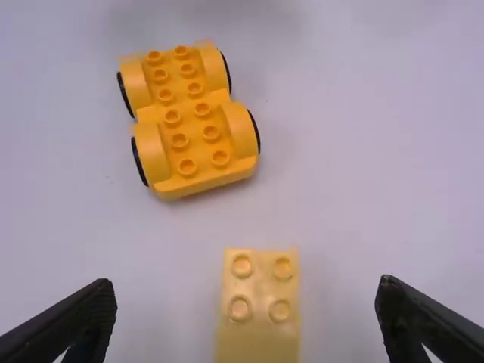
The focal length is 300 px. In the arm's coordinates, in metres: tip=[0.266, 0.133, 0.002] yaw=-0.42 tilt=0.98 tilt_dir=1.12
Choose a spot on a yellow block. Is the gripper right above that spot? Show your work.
Yellow block: at (259, 333)
Going straight down, the gripper lands at: (243, 302)
Error right in the image ~ 0.006 m
Error up in the image ~ -0.011 m
Image right, in the arm's axes = (cos(yaw), sin(yaw)) = (cos(-0.42), sin(-0.42)) = (0.913, -0.408)
Image up, in the arm's axes = (-sin(yaw), cos(yaw)) = (0.408, 0.913)
Move = error right * image right + error up * image up = 0.006 * (0.913, -0.408) + (-0.011) * (0.408, 0.913) = (0.001, -0.012) m
Goal = tip + move = (0.266, 0.133) + (0.001, -0.012) = (0.267, 0.121) m
Length of the move = sqrt(0.001**2 + (-0.012)**2) = 0.012 m
Lined up (within 0.02 m)? 0.012 < 0.02, so yes
